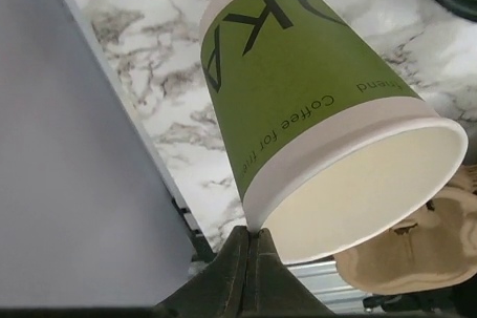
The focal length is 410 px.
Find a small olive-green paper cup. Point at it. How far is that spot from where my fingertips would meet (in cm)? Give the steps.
Where the fingertips would meet: pixel (252, 234), depth ≈ 14.9 cm
Small olive-green paper cup: pixel (338, 151), depth ≈ 11.9 cm
Forward = object depth − fingertip depth = 11.9 − 14.9 = -3.0 cm
Right of the fingertips ≈ 2.6 cm
Down from the fingertips ≈ -2.8 cm
Total distance = √(forward² + right² + down²) = √((-3.0)² + 2.6² + (-2.8)²) = 4.9 cm
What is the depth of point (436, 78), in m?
0.285
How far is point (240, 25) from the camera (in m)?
0.166
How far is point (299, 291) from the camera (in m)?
0.087
